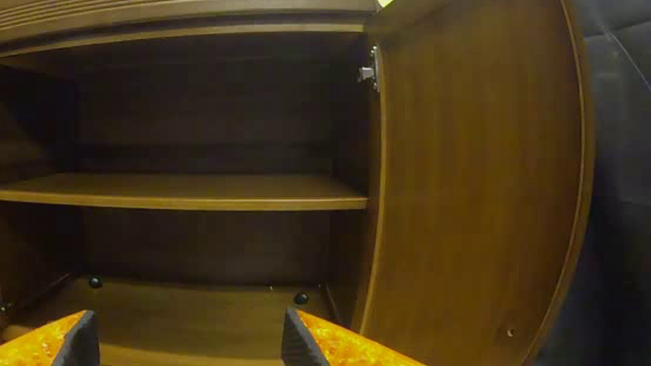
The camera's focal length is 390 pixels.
camera to pixel 4,40 distance pls
Answer in a sentence.
=> From where the picture was taken, pixel 4,40 is about 30.5 cm away.
am i right that pixel 394,136 is further from camera than pixel 434,111
(Y/N)
=> Y
which one closer to camera, pixel 163,151 or pixel 278,10? Answer in a sentence.
=> In the depth comparison of pixel 163,151 and pixel 278,10, the closer one is pixel 278,10.
Is it pixel 1,309 or pixel 290,82 that's closer to the camera? Answer in a sentence.
=> Measured from the camera, the closer of pixel 1,309 and pixel 290,82 is pixel 1,309.
